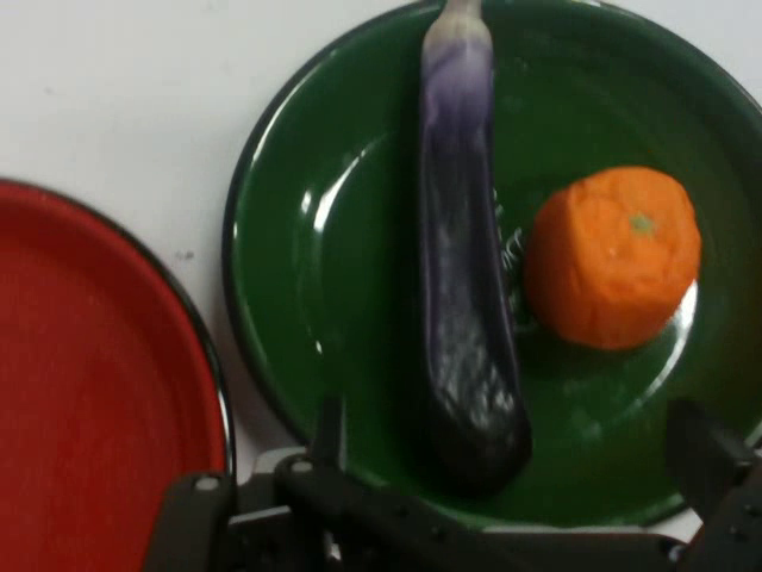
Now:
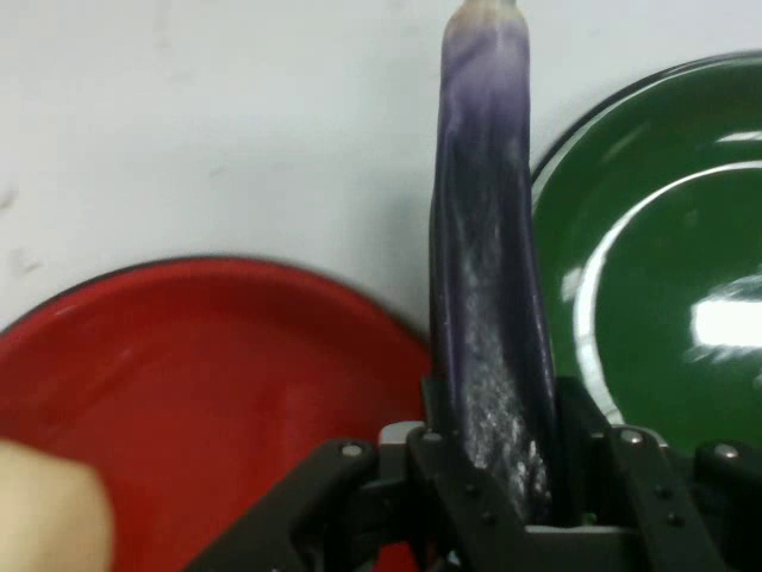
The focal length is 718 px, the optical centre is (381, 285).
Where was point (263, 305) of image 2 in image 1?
[7, 227]
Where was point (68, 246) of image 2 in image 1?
out of view
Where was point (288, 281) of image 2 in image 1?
[24, 201]
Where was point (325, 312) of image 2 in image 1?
[62, 232]
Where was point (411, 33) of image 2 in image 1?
out of view
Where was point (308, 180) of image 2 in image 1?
[70, 108]
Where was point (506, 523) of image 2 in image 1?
on the gripper
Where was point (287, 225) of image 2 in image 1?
[46, 152]
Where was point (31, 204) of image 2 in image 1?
out of view
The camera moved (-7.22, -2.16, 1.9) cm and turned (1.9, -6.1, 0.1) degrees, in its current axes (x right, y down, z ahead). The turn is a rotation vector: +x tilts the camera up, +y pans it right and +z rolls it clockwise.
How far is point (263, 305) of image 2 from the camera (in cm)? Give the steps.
Same point in image 1: (7, 227)
Lens distortion: small
Without the rotation = (7, 227) rotated by (-1.9, 6.1, -0.1) degrees = (100, 254)
Disparity in x = 100 - 263 = -163 px
Pixels from centre = 100 - 381 = -281 px
Depth = (focal length * move right - pixels from centre * move ahead) / disparity = (718 * (-7.22) - (-281) * 1.9) / (-163) = (-5183.96 - (-533.9)) / (-163) = -4650.06 / (-163) = 28.5 cm
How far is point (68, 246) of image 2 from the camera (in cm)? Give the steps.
Same point in image 1: out of view, so can't triangulate
Estimated depth: about 33.0 cm
